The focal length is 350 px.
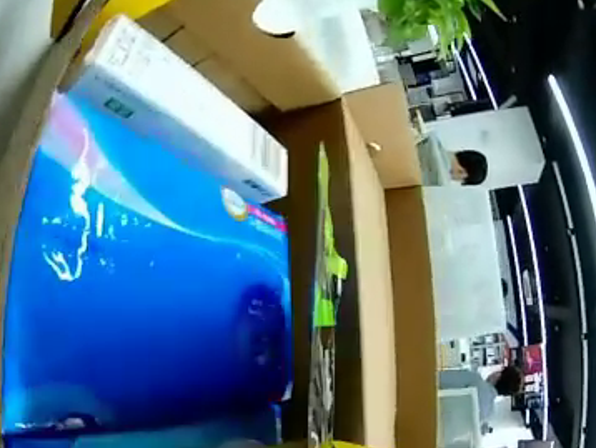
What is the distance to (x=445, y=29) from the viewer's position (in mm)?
517

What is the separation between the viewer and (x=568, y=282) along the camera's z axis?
356.2 centimetres

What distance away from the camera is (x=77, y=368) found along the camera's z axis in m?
0.07

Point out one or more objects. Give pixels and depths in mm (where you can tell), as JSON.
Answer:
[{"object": "lid", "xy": [375, 315]}, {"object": "blue pack", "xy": [149, 312], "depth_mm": 98}]

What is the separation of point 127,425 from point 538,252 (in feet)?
17.37

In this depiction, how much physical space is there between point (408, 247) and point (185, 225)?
0.823 ft

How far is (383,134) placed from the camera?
0.871ft

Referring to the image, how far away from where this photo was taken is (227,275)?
0.437 ft

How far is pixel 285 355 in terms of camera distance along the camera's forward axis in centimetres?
15.5

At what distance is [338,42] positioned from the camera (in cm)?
67.5

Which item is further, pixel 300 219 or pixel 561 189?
pixel 561 189

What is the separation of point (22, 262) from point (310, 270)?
140 millimetres

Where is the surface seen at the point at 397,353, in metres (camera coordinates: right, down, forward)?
(0.091, 0.116, 0.295)

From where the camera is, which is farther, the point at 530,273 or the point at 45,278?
the point at 530,273

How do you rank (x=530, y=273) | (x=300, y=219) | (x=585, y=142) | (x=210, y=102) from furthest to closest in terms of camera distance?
1. (x=530, y=273)
2. (x=585, y=142)
3. (x=300, y=219)
4. (x=210, y=102)

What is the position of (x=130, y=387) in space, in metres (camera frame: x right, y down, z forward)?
(-0.050, 0.046, 0.087)

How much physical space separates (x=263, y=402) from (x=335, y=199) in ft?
0.37

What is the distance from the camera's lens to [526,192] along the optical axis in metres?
4.35
